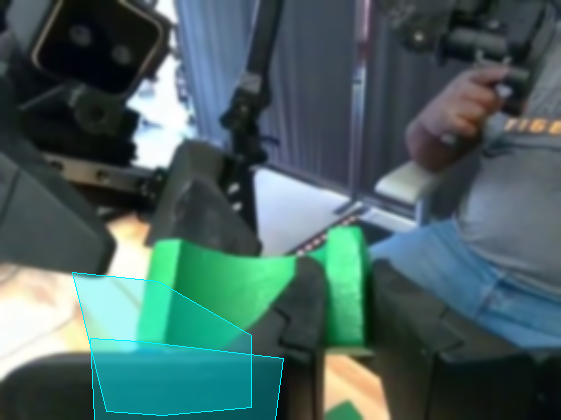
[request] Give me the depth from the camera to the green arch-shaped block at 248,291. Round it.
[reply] 0.1 m
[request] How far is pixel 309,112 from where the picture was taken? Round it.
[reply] 2.3 m
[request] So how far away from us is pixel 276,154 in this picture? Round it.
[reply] 2.7 m
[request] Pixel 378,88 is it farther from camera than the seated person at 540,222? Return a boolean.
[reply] True
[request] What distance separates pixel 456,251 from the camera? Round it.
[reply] 0.7 m
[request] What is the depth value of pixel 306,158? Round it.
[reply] 2.5 m
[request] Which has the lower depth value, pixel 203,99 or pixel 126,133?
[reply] Pixel 126,133
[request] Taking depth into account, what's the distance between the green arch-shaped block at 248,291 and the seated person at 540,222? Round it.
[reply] 0.6 m
